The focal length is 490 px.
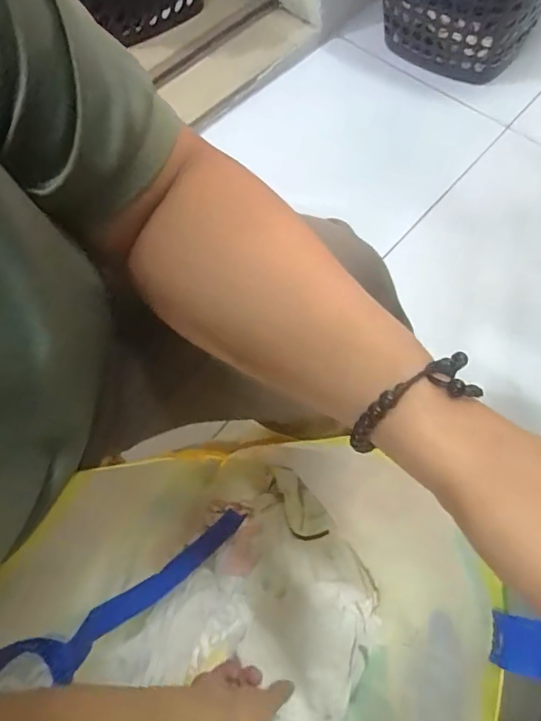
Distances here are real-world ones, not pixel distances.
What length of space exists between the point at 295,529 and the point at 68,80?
0.57 m

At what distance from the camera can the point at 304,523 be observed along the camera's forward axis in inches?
26.47

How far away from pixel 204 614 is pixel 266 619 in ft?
0.25

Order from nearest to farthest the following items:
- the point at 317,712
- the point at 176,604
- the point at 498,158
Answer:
the point at 317,712 < the point at 176,604 < the point at 498,158

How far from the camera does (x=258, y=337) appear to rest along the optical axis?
24.2cm

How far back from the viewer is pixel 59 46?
0.20 metres

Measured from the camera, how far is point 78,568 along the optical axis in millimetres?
604

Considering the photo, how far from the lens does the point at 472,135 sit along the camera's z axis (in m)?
0.89

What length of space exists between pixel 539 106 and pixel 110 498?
97.8 cm

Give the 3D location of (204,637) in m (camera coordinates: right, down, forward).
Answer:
(-0.069, 0.318, 0.655)

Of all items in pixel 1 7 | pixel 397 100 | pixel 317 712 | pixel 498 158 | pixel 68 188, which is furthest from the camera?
pixel 397 100

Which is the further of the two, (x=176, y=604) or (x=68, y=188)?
(x=176, y=604)

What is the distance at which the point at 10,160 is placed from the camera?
0.22 metres

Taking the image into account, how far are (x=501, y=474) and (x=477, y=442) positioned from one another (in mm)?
14

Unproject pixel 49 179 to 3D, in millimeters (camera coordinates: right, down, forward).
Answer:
(-99, -85, 229)

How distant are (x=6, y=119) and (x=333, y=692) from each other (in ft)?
2.11

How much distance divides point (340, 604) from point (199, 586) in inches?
6.84

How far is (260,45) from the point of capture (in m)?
1.04

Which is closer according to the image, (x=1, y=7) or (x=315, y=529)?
(x=1, y=7)

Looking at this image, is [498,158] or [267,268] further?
[498,158]

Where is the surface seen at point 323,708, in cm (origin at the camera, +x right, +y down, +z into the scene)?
(6.7, 37.5, 60.4)

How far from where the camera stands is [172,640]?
25.43 inches

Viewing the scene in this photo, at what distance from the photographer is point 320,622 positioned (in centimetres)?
63.2
